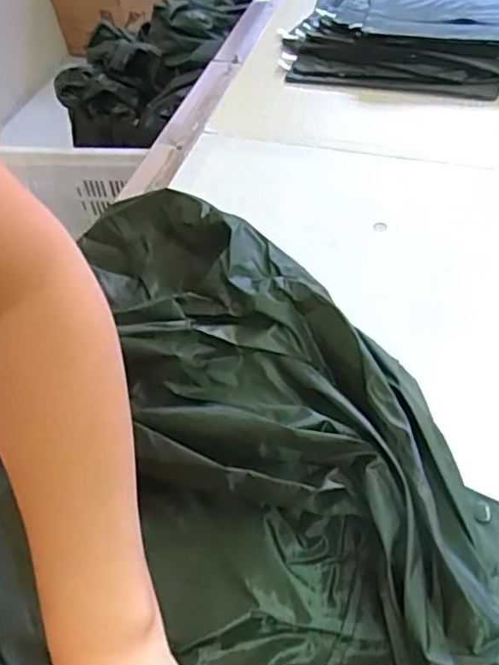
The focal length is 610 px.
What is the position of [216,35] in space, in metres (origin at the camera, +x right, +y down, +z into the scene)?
(-0.081, -0.730, 1.469)

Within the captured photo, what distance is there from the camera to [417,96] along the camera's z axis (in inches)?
29.10

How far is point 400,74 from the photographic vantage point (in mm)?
751

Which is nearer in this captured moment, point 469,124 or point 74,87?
point 469,124

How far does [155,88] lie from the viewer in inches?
56.07

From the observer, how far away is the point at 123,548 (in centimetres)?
32.3

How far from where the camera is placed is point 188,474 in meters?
0.402

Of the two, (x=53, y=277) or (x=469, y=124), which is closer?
(x=53, y=277)

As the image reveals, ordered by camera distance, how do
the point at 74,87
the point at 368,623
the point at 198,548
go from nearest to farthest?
the point at 368,623 → the point at 198,548 → the point at 74,87

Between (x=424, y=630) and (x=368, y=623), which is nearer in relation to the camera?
(x=424, y=630)

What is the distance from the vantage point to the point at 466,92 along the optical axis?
28.62 inches

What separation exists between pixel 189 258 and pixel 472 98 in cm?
44.0

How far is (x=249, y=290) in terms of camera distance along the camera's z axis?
17.54 inches

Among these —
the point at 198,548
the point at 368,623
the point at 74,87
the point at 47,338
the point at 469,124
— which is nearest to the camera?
the point at 47,338

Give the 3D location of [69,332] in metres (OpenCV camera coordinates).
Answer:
(-0.089, -0.001, 0.312)

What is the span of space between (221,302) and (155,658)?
231 millimetres

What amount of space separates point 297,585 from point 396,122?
566 mm

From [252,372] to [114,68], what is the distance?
1.219m

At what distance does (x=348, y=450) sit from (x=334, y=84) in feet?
1.800

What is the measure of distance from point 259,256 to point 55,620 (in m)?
0.272

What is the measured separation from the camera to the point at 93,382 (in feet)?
1.061

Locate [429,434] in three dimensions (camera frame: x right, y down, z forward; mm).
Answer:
(122, 68, 414)

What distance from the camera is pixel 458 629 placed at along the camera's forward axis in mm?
328
